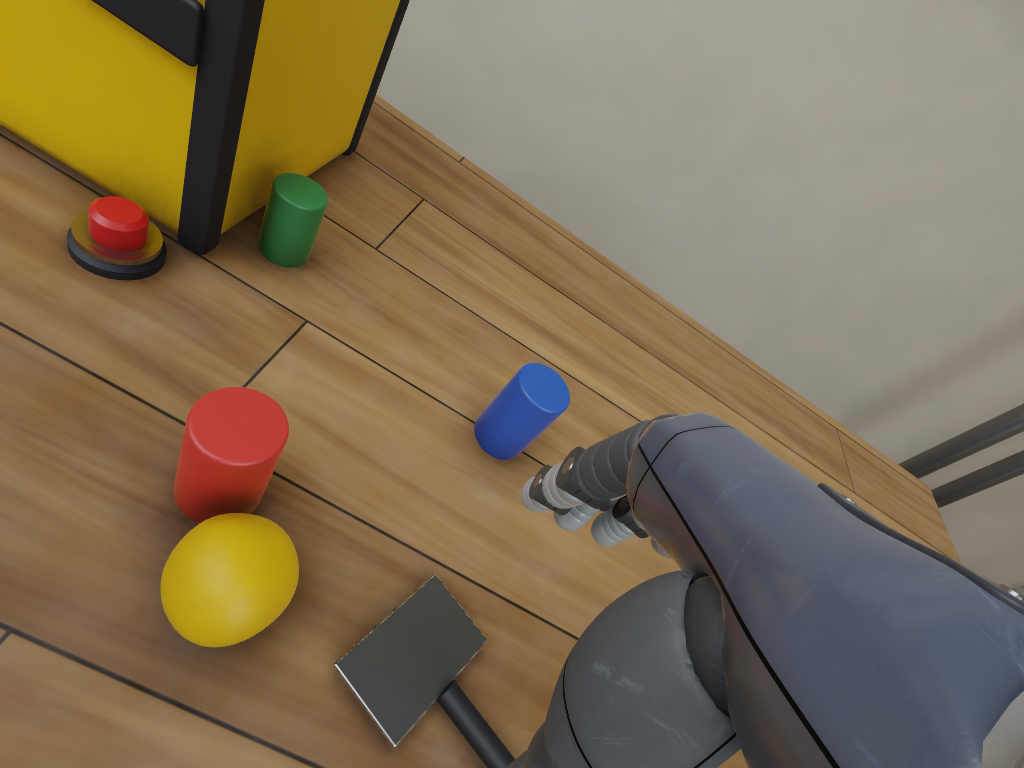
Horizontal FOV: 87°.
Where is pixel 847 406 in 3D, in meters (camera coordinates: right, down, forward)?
(1.297, 0.087, 2.079)

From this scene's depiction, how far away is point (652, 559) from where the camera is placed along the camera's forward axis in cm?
51.8

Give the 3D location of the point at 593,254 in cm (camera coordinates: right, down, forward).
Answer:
(12.5, -19.9, 82.8)

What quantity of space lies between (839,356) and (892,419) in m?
0.378

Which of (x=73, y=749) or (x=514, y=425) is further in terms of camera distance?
(x=514, y=425)

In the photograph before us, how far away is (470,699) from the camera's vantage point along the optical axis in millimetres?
359

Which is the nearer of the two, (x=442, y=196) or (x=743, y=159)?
(x=442, y=196)

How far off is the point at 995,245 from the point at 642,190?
3.437ft

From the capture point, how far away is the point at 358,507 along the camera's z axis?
397 mm

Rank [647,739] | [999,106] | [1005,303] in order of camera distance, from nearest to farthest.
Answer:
[647,739] → [999,106] → [1005,303]

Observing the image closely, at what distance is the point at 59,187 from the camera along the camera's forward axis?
0.424 meters

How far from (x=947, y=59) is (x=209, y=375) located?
1.828 meters

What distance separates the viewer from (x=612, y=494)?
0.538 feet

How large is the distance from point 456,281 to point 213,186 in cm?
26.6

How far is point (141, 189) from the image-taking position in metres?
0.425

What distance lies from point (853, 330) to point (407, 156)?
5.806 feet

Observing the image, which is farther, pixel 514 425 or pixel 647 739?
pixel 514 425

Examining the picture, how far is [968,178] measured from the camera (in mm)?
1509

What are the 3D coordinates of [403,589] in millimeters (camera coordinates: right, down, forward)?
(-76, 145, 379)

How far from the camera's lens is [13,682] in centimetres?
25.7

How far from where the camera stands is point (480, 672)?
1.222 ft

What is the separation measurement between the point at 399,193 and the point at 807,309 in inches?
66.20

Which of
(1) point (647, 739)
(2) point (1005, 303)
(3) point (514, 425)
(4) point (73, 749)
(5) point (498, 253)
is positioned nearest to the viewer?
(1) point (647, 739)
